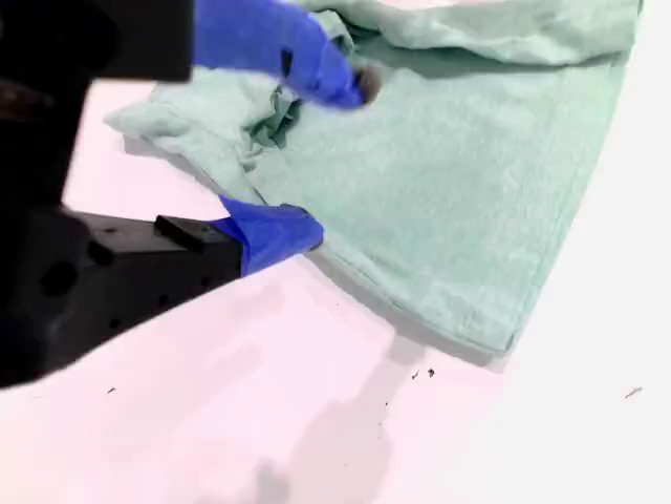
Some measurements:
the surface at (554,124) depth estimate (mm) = 198
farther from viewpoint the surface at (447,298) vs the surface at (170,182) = surface at (170,182)
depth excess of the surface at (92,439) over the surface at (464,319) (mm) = 60
